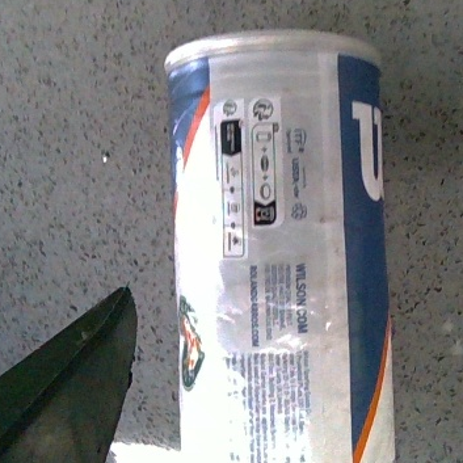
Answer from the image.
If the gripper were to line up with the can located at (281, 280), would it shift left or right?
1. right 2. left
2. left
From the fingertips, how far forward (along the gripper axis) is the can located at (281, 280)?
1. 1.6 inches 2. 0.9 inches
1. 1.6 inches
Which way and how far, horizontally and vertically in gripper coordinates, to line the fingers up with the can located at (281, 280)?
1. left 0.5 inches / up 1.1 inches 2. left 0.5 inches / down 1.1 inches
2. left 0.5 inches / down 1.1 inches
